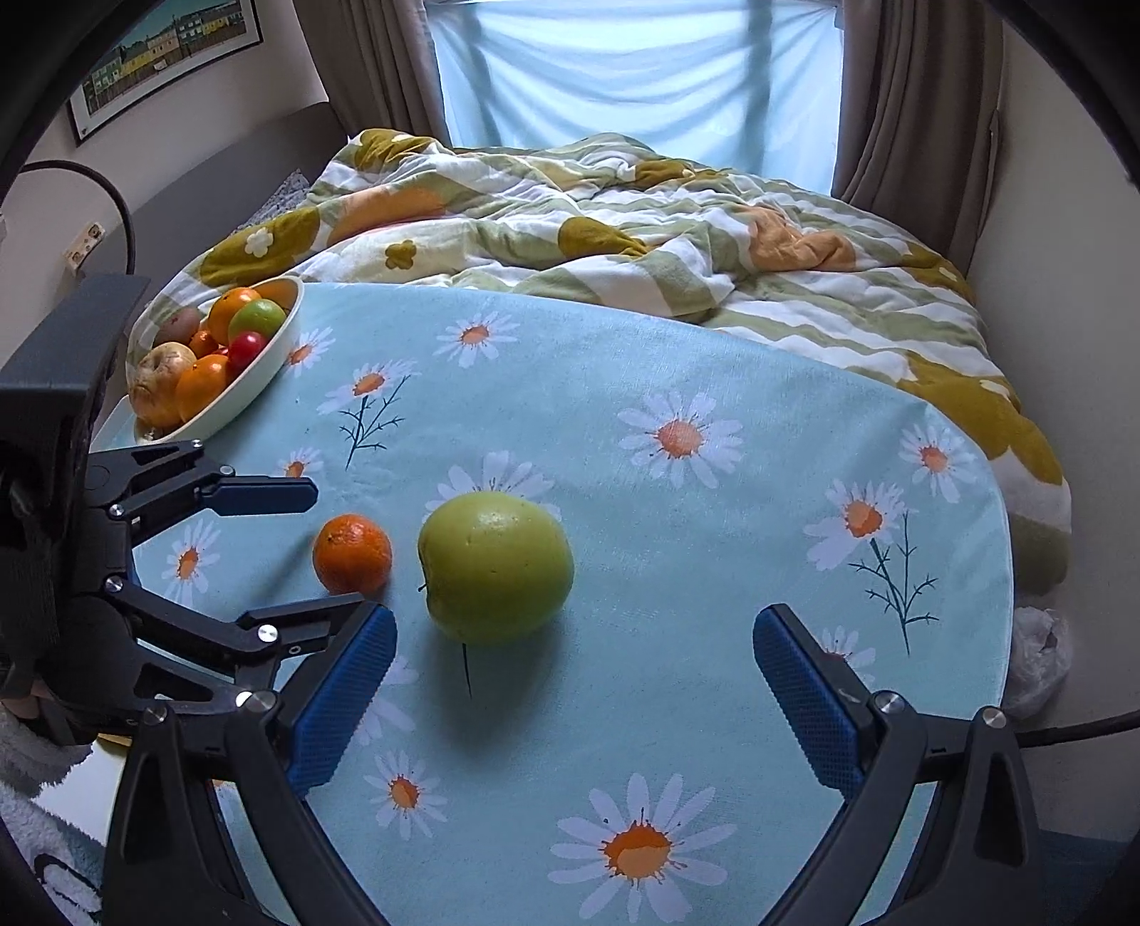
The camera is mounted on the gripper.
If the robot grabbed the green apple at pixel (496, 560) when it meant to grab the red tomato at pixel (247, 345), did it err to the left or right? -> Right
If I exchange the positions of the green apple and the red tomato at pixel (247, 345), which way does the red tomato at pixel (247, 345) travel in this photo, left or right? -> Right
In pixel coordinates where y counts downward from the top row, which of the green apple or the red tomato at pixel (247, 345) has the smaller y value? -> The red tomato
